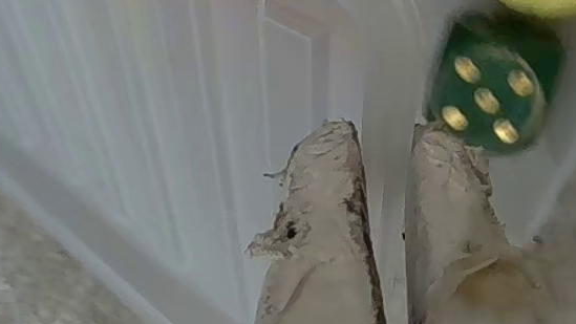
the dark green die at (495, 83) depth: 29.1 centimetres
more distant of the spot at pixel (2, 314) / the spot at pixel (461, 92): The spot at pixel (2, 314)
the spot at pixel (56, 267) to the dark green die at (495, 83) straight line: 35.4 centimetres
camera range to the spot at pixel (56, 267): 50.5 centimetres
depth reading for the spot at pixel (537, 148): 34.3 centimetres
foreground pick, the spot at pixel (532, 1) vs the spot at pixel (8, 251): The spot at pixel (532, 1)
